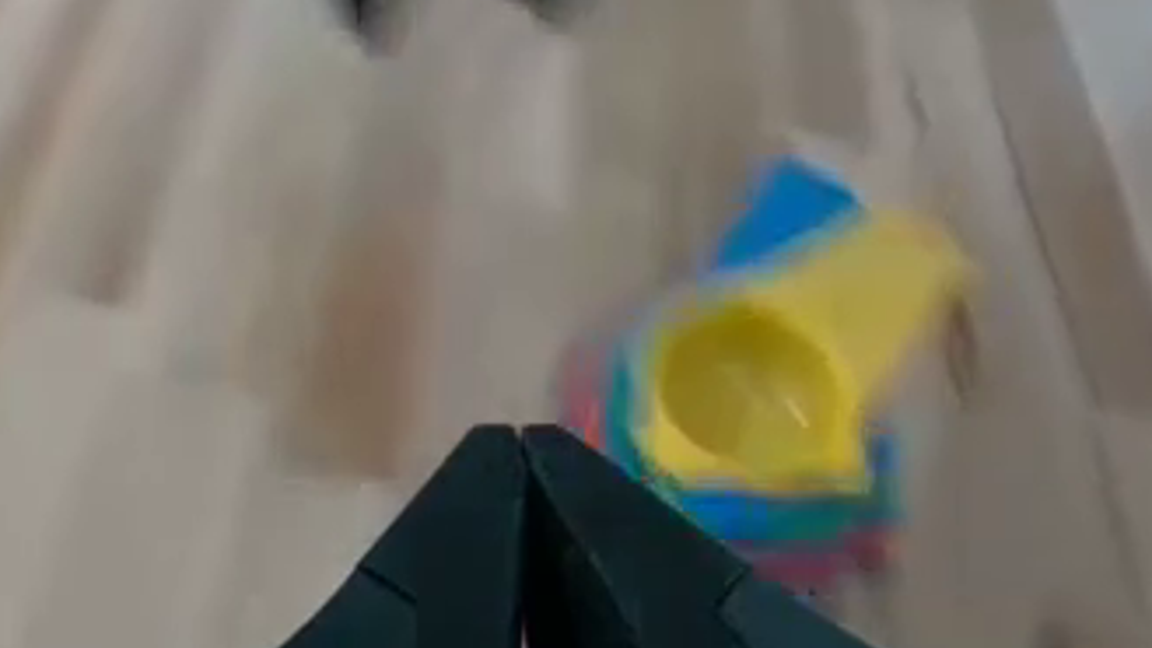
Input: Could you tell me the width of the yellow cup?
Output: Roughly 0.052m
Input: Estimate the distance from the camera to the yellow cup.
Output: Roughly 0.282m
